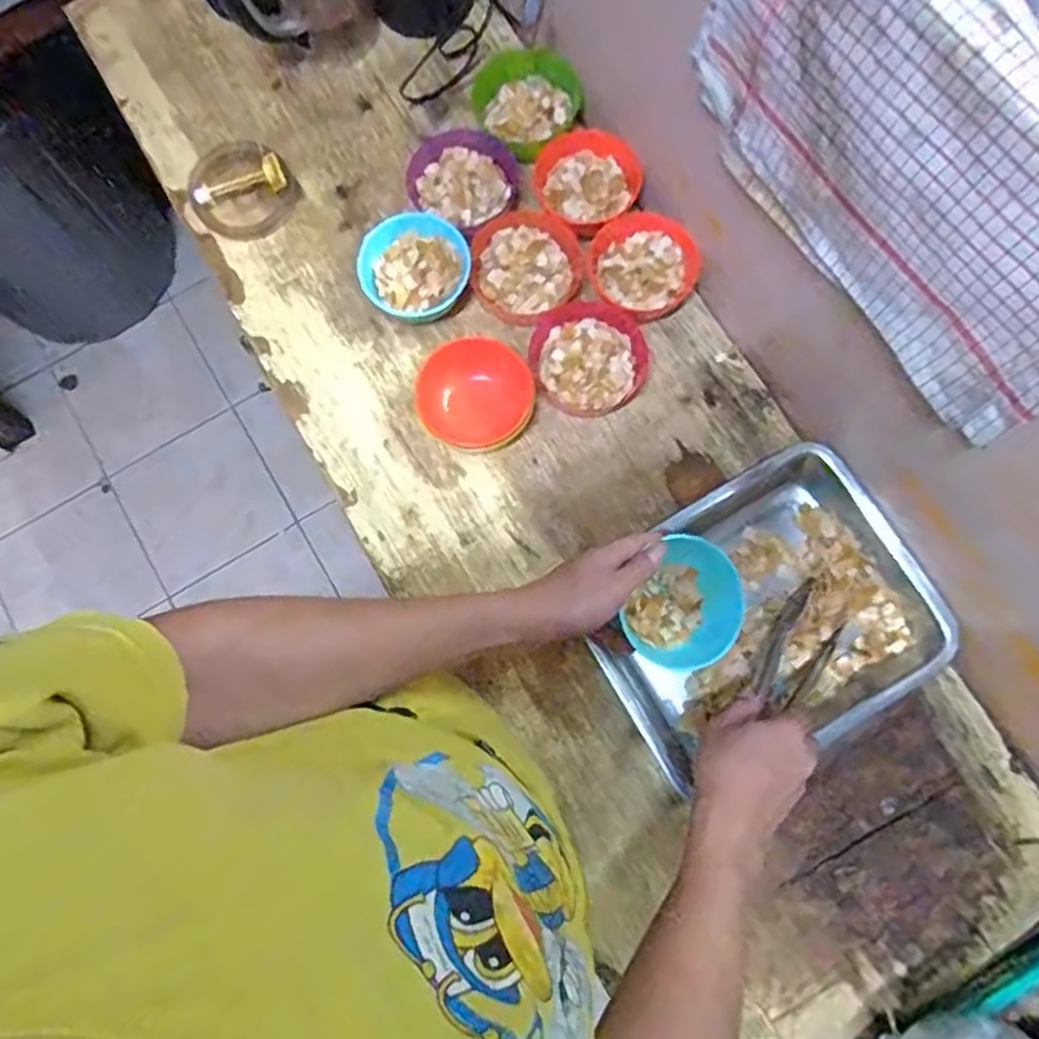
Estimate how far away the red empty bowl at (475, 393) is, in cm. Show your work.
Edge pixels: (414, 393), (536, 393)
Real size ≈ 12.4 cm
Apparent size = 536 − 414 = 122 px
Focal length ≈ 720 px
Depth = focal length × real size / apparent size = 720 × 12.4 / 122 = 73.2 cm
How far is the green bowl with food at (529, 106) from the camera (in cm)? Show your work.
Edge pixels: (486, 129), (566, 59)
Real size ≈ 11.7 cm
Apparent size = √((566 − 486)² + (129 − 59)²) = 106 px
Depth = focal length × real size / apparent size = 720 × 11.7 / 106 = 79.5 cm
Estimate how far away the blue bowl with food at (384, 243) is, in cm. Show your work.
Edge pixels: (355, 266), (471, 266)
Real size ≈ 12.2 cm
Apparent size = 471 − 355 = 116 px
Depth = focal length × real size / apparent size = 720 × 12.2 / 116 = 75.7 cm
